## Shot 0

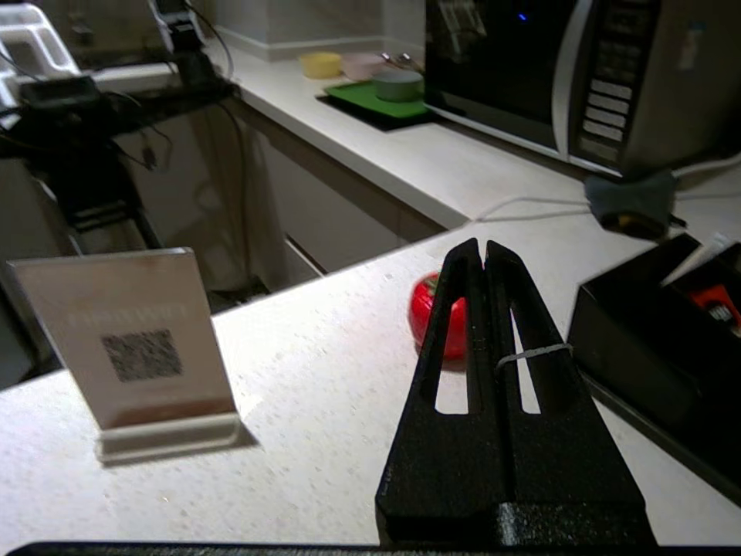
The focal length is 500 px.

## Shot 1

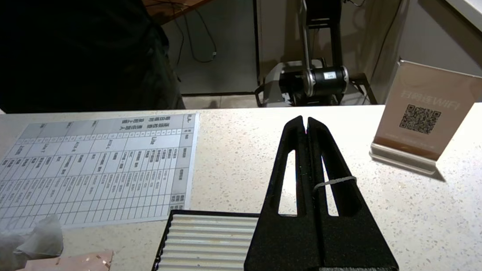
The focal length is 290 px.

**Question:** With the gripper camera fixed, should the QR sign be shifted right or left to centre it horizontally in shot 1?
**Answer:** left

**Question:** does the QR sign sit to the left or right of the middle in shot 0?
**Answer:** left

